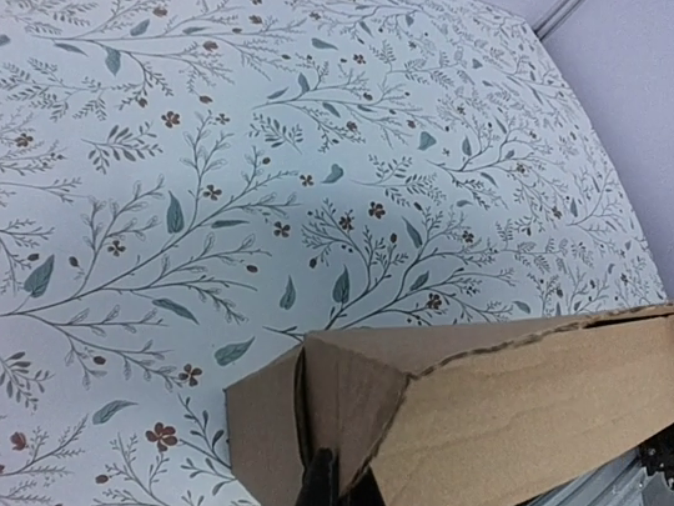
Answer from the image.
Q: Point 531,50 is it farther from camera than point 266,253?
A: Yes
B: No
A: A
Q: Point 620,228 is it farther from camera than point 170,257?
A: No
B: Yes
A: B
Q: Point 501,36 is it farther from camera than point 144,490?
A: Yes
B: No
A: A
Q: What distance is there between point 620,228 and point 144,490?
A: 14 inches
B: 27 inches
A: B
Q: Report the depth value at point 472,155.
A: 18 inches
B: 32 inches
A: A
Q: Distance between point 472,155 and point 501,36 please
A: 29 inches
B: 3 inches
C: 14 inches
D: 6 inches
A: C
